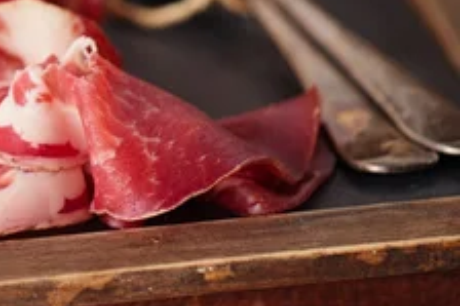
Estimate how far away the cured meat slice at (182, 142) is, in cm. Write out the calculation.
Endpoints: (59, 98), (317, 98)
Real span ~ 8.8 cm
Apparent span = 317 - 59 = 258 px
Focal length ~ 3280 px
Distance = focal length * real span / apparent span = 3280 * 8.8 / 258 = 111.9 cm
